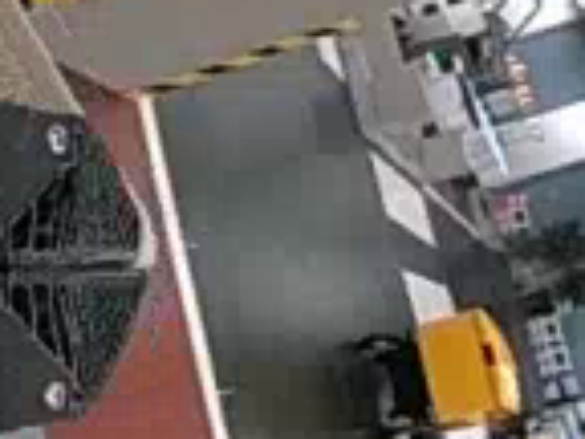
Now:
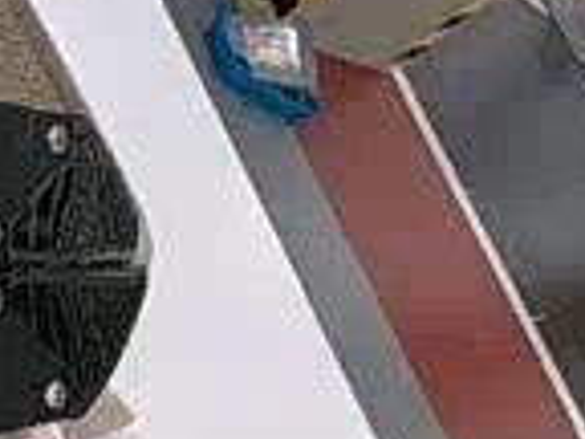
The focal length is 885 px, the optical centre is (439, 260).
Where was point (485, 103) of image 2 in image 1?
[241, 155]
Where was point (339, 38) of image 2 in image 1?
[86, 54]
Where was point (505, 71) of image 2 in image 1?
[276, 126]
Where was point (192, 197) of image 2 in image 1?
out of view
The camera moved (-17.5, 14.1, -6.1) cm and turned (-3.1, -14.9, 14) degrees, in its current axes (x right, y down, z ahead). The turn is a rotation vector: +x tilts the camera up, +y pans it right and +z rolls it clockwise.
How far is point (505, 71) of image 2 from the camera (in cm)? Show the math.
Match in image 1: (276, 126)
Lens distortion: small
With the camera's turn undone = (276, 126) rotated by (3.1, 14.9, -14) degrees = (472, 95)
Parallax in x = 472 - 505 = -33 px
Pixels from centre = 472 - 439 = 33 px
Depth = (focal length * move right - pixels from centre * move ahead) / parallax = (885 * (-17.5) - 33 * (-6.1)) / (-33) = (-15487.5 - (-201.3)) / (-33) = -15286.2 / (-33) = 463.2 cm
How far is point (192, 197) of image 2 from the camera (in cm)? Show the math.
Match in image 1: out of view, so can't triangulate
Depth by eye ≈ 44.7 cm
